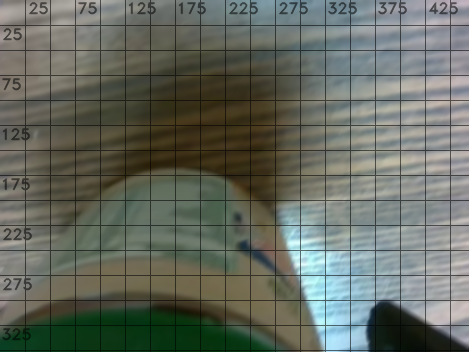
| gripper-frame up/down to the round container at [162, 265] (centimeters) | 3 up |
